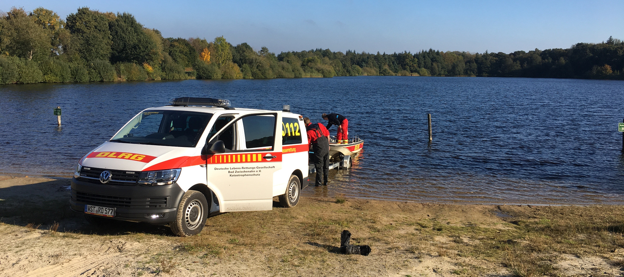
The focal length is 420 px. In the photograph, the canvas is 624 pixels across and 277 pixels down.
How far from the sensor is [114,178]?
6176mm

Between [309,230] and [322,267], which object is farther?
[309,230]

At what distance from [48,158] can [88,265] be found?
13.1 m

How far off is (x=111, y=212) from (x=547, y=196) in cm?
1234

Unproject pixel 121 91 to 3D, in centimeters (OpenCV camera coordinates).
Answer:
(-2698, -669, 5916)

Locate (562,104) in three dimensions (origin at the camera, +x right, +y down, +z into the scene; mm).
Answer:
(30160, -4050, 50312)

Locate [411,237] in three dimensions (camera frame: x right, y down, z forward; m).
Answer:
(1.75, 1.74, 7.37)

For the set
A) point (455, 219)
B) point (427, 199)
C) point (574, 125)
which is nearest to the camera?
point (455, 219)

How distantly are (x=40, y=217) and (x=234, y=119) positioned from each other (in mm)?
3951

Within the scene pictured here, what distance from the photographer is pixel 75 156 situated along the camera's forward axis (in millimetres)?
16875

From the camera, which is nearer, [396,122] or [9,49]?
[396,122]

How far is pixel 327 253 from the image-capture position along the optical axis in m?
6.25

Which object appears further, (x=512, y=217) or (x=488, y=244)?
(x=512, y=217)

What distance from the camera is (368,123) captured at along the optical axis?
32469mm

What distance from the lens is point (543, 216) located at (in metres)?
9.73

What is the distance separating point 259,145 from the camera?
7621mm

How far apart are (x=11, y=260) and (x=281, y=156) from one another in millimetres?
4324

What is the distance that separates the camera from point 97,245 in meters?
6.11

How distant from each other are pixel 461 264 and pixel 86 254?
17.1 ft

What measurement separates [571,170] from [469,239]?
12.8 m

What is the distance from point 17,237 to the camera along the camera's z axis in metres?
6.36

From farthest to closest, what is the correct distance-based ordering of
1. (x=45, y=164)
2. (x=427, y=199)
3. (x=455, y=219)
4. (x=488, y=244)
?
(x=45, y=164) → (x=427, y=199) → (x=455, y=219) → (x=488, y=244)

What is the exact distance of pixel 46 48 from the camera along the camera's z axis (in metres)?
69.4
